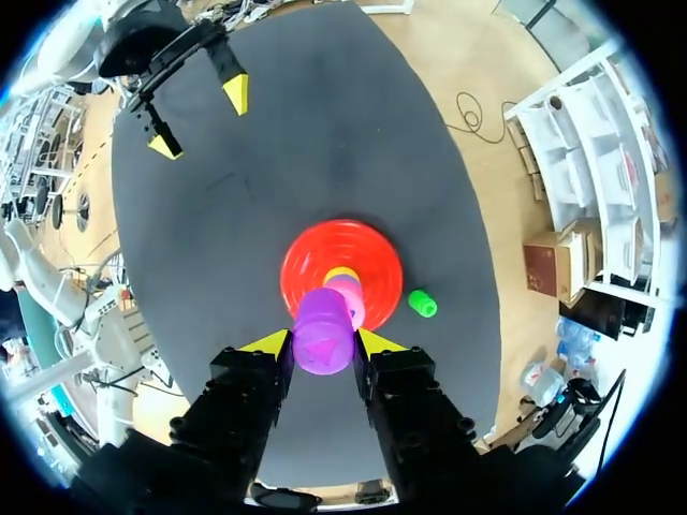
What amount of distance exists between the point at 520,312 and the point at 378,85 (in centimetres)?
149.4

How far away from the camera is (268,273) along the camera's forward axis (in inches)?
12.80

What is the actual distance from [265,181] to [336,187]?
10.4 centimetres

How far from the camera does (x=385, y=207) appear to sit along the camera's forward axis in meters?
0.308

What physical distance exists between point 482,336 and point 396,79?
46.5 cm

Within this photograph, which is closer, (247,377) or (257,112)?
(247,377)

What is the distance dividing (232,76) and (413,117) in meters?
0.266

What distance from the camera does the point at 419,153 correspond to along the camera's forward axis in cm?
29.7

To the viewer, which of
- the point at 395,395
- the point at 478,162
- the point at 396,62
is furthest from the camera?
the point at 478,162

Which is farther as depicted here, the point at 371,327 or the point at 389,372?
the point at 371,327

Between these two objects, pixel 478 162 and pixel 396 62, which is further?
pixel 478 162

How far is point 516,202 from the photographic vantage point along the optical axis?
966 mm

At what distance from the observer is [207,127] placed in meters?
0.307

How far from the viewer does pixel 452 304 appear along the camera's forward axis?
316 millimetres

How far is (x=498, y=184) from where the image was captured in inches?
38.00

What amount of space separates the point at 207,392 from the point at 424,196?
12.89 inches

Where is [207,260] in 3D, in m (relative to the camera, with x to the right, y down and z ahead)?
(-0.199, 0.015, 0.329)

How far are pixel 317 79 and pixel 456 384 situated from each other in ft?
1.957

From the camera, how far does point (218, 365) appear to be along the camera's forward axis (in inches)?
2.85

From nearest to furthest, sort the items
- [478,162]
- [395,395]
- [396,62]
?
1. [395,395]
2. [396,62]
3. [478,162]

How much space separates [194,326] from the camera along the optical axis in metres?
0.344

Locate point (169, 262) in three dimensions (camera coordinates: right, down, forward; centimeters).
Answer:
(-29.2, 2.1, 33.5)

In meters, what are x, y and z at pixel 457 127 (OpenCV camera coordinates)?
(0.681, -0.666, 0.950)
